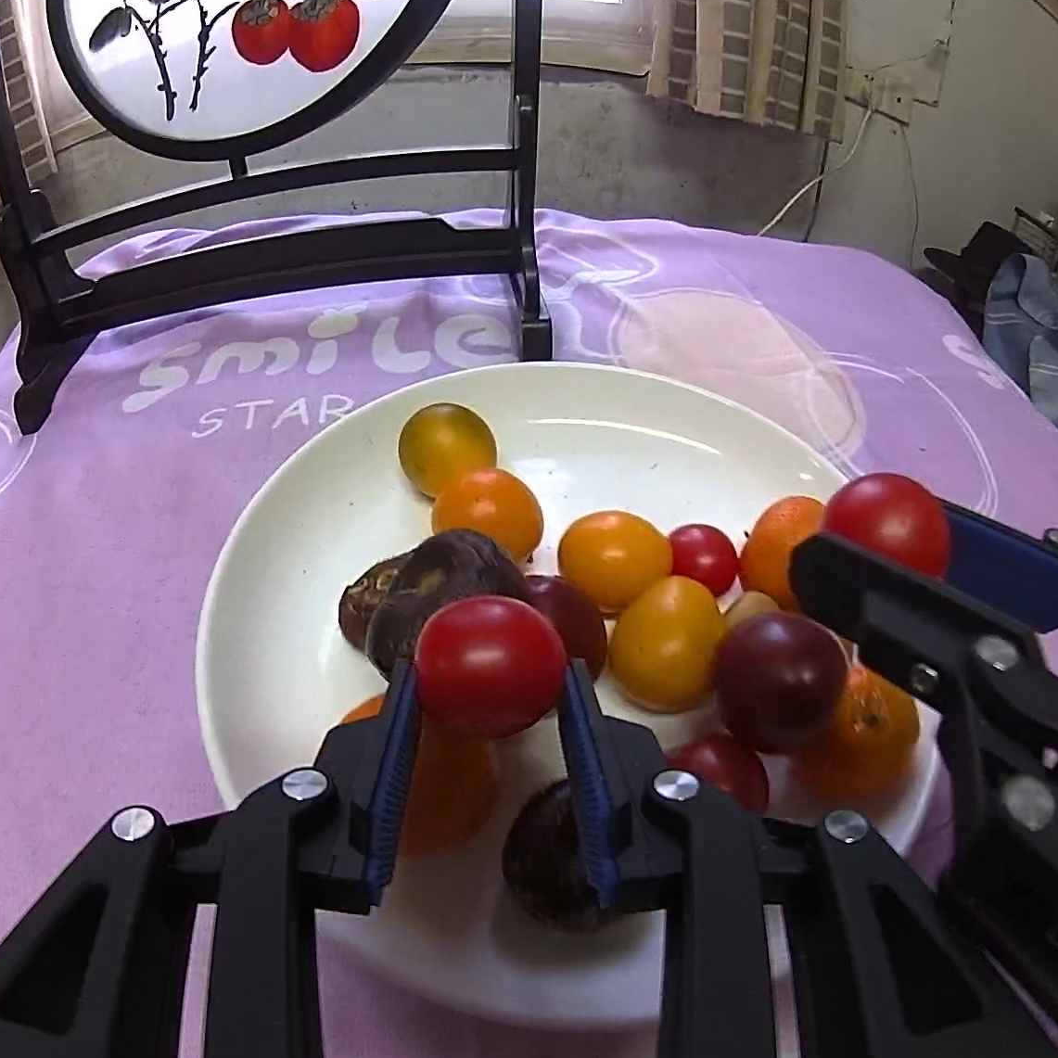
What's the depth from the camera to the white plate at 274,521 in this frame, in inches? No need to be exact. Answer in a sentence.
The white plate at 274,521 lies at roughly 8 in from the camera.
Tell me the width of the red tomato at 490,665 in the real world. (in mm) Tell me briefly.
Edge to edge, the red tomato at 490,665 spans 30 mm.
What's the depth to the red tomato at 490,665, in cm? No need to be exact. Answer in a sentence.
Seen from the camera, the red tomato at 490,665 lies at a depth of 10 cm.
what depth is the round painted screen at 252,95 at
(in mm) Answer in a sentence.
The depth of the round painted screen at 252,95 is 225 mm.
